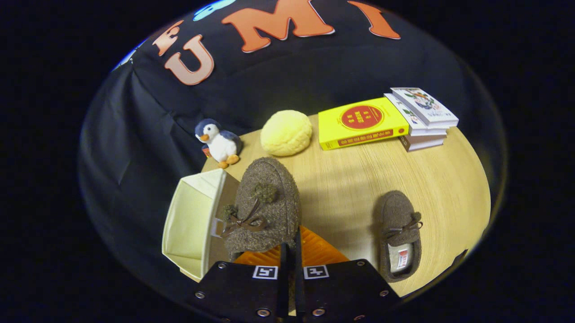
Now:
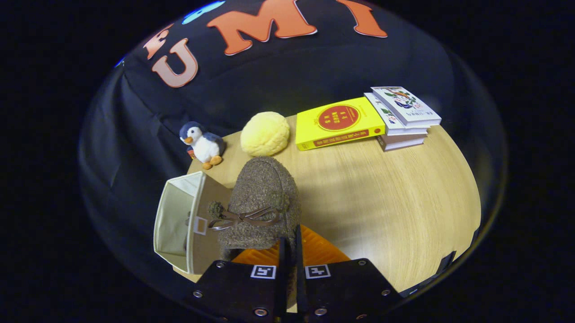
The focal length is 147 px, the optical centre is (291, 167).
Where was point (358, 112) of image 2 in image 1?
[381, 112]
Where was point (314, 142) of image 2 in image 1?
[338, 142]
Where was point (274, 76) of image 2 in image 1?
[293, 74]
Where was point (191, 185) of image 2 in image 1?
[207, 184]
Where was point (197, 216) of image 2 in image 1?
[216, 218]
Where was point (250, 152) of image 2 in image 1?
[271, 150]
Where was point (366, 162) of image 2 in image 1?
[391, 162]
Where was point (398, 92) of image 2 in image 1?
[416, 93]
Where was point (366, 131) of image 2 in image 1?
[391, 130]
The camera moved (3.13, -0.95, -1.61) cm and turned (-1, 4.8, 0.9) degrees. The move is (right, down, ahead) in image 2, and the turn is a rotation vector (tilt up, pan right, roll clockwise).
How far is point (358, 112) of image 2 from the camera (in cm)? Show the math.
Same point in image 1: (381, 112)
Lens distortion: too large to triangulate
Estimated depth ≈ 38.7 cm
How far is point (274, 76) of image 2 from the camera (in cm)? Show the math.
Same point in image 1: (293, 74)
Lens distortion: too large to triangulate
Estimated depth ≈ 47.3 cm
